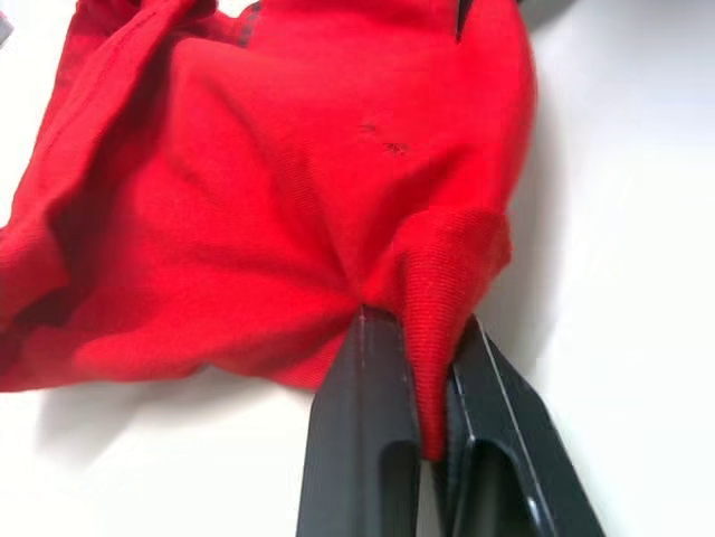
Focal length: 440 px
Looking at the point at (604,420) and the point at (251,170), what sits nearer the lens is the point at (604,420).
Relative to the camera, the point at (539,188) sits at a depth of 102 mm.
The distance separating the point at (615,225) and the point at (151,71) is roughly 156 mm.
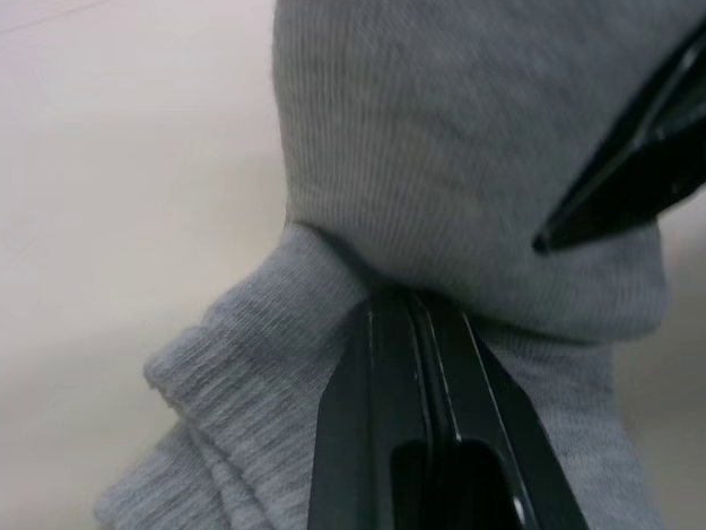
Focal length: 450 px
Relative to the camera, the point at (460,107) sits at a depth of 61 mm.
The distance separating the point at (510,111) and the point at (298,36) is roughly 32 mm.
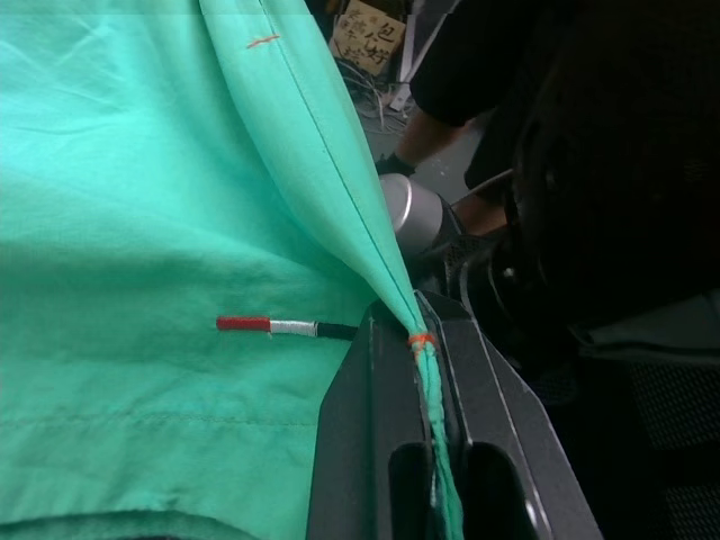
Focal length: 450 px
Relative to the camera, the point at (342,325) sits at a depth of 104 mm.
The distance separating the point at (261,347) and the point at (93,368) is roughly 35 mm.
